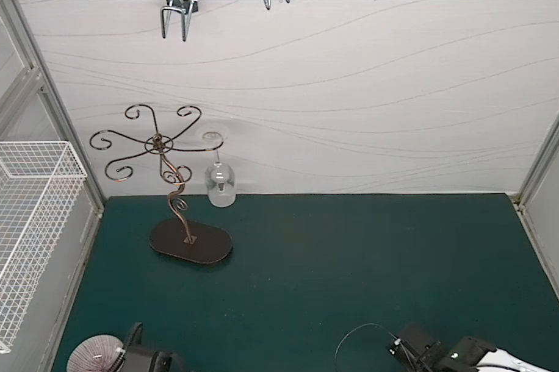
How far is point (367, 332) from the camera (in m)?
0.702
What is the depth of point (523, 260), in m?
1.130
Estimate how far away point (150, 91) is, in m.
1.044
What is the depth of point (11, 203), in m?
0.782
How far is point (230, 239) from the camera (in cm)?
113.1
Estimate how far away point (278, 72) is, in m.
0.971
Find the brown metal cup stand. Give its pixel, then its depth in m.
(180, 239), 1.116 m
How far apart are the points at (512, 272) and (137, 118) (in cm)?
93.8
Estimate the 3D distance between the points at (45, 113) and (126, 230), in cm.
32.7
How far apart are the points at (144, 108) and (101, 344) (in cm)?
50.6
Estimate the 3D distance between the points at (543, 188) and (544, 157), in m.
0.102
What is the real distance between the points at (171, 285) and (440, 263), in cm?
66.8
